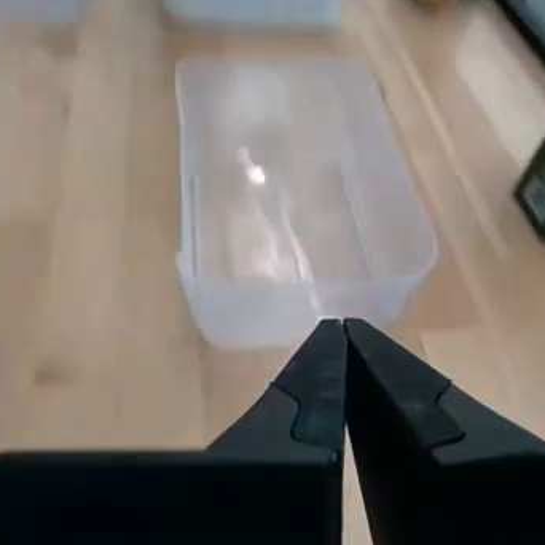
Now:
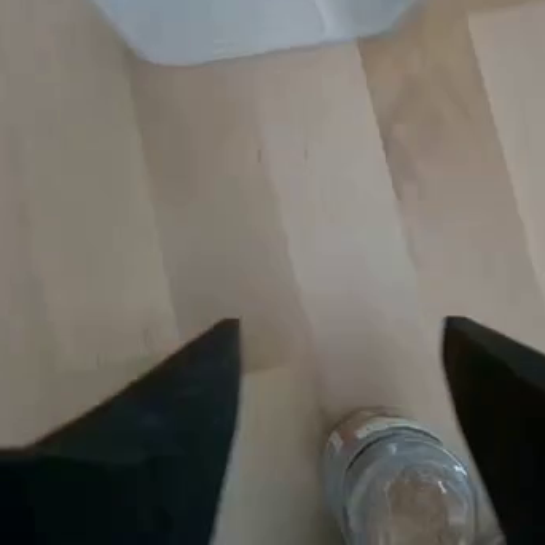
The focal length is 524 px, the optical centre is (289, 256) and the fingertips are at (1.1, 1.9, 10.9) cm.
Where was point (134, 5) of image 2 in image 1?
[210, 300]
